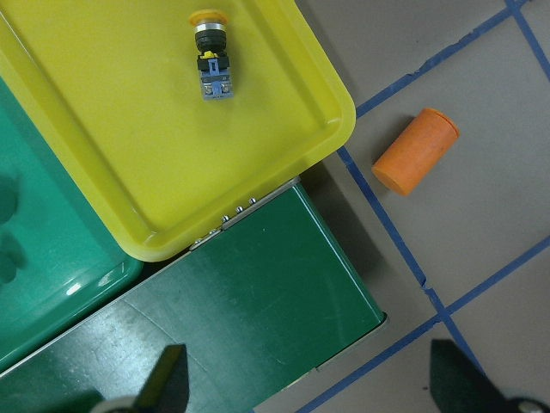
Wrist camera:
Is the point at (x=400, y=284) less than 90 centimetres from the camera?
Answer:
yes
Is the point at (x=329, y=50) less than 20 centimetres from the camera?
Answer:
no
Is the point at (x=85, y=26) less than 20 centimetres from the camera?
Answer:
no
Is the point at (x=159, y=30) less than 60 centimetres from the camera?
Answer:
yes
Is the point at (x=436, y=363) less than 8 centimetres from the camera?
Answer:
no
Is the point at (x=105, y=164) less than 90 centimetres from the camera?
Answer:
yes
